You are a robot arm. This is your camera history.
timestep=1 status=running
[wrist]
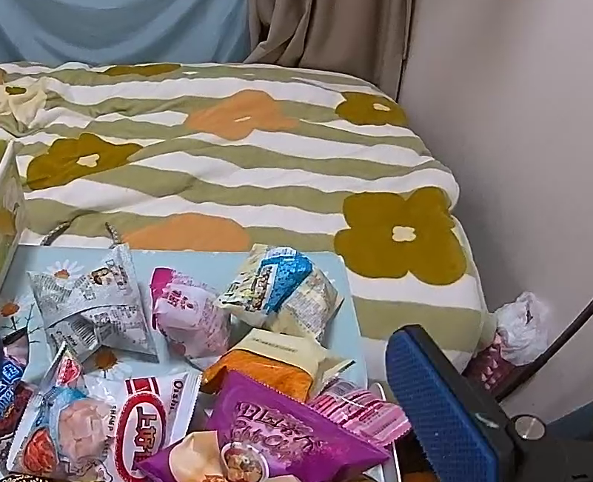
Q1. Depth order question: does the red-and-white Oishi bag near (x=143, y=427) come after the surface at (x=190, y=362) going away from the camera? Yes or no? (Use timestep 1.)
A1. No.

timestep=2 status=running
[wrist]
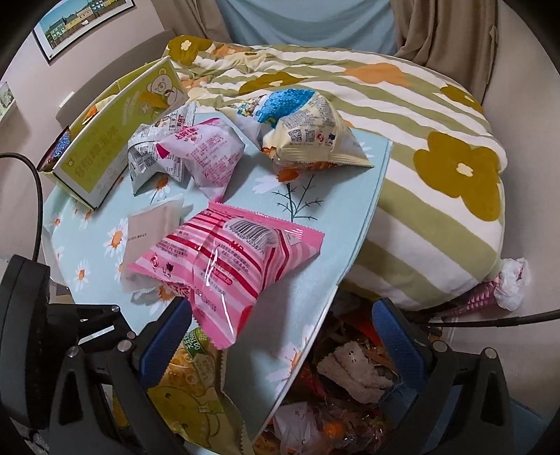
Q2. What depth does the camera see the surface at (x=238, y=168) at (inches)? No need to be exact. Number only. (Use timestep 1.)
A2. 39

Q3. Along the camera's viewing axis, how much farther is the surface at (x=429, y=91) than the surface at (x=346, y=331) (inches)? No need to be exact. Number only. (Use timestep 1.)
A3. 35

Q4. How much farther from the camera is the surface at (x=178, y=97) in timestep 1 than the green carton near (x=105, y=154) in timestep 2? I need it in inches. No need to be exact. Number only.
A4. 36

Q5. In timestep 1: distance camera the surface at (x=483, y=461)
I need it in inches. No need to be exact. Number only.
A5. 3

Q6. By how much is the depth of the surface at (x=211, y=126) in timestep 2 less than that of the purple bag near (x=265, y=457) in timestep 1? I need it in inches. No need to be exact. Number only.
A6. 2

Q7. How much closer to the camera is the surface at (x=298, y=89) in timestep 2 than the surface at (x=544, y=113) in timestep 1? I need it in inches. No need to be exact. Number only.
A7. 28

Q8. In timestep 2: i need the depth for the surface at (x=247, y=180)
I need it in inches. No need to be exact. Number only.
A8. 9

